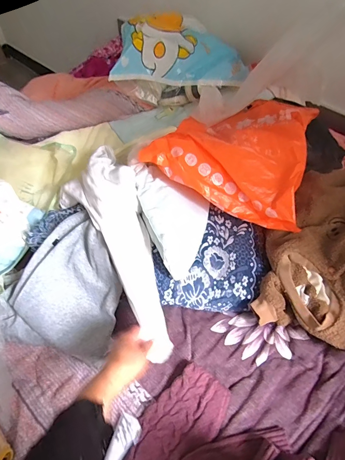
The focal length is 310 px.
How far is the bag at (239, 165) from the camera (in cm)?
74.8
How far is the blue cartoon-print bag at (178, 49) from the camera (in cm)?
91.5
